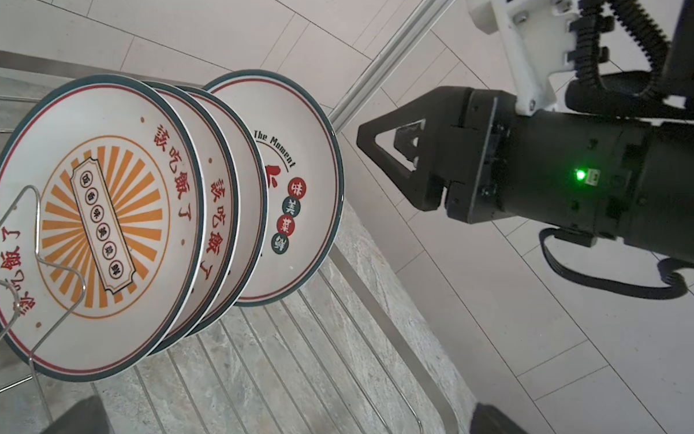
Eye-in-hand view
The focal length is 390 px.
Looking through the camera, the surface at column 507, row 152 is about 8.9 inches away.
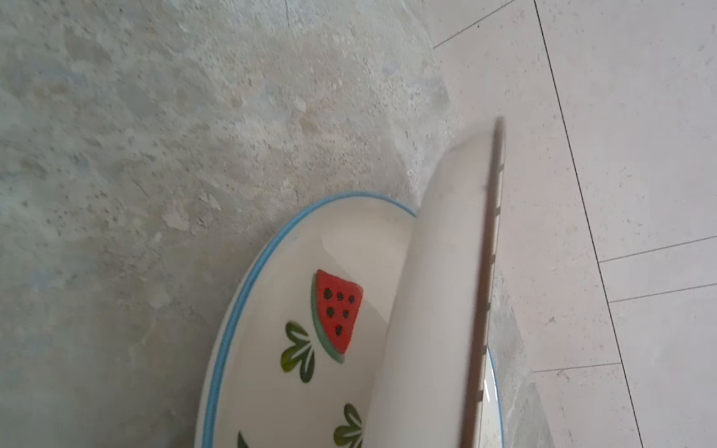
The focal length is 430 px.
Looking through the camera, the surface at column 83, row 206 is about 4.7 inches away.
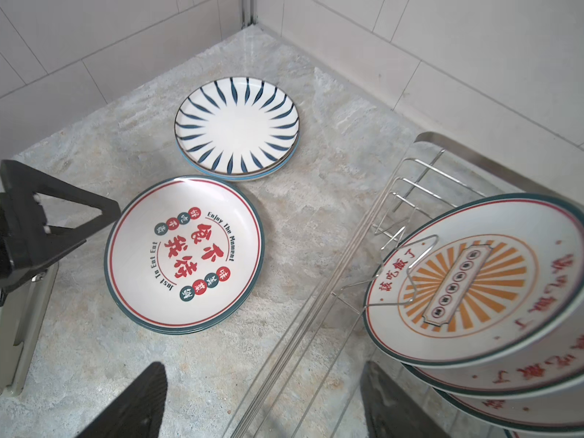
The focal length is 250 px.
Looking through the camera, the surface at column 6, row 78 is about 13.4 inches away.
